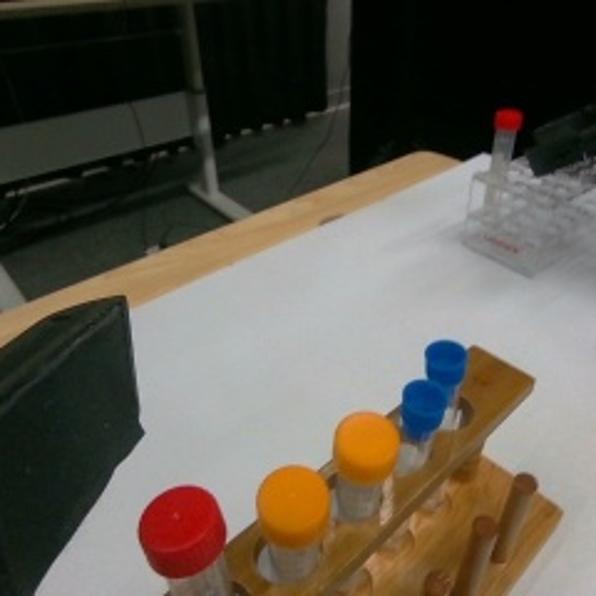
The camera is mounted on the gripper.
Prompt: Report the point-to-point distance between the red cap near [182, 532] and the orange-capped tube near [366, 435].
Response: approx. 6.1 cm

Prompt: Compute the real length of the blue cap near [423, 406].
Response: approx. 2.0 cm

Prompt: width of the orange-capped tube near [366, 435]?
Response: approx. 1.7 cm

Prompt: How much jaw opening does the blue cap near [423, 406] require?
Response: approx. 1.4 cm

